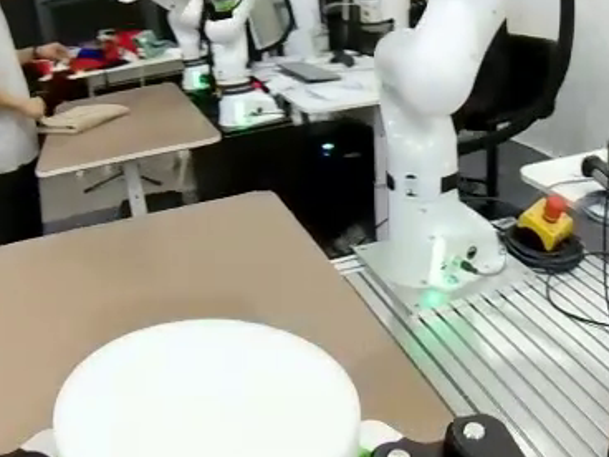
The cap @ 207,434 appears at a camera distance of nine centimetres.
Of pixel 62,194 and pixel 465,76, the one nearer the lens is pixel 465,76.
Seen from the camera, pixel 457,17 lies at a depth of seventy-seven centimetres.
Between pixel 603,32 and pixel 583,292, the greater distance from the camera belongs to pixel 603,32.
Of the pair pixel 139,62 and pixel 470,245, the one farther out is pixel 139,62.
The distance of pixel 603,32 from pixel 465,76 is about two hundred thirty-four centimetres.
